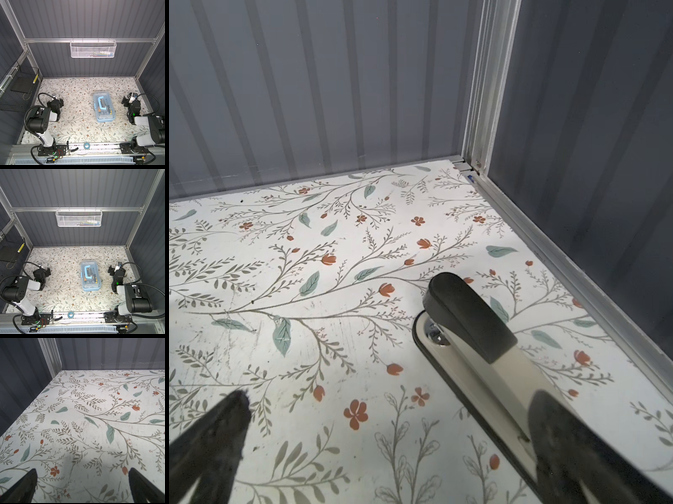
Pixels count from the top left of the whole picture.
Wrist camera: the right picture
Question: Does the stapler near 467,318 appear on the left or right relative to the tool tip? Answer in a sentence.
Answer: Pretty sure it's right.

Question: Say the depth of the stapler near 467,318. Tell me briefly.
Answer: 17.9 centimeters, roughly.

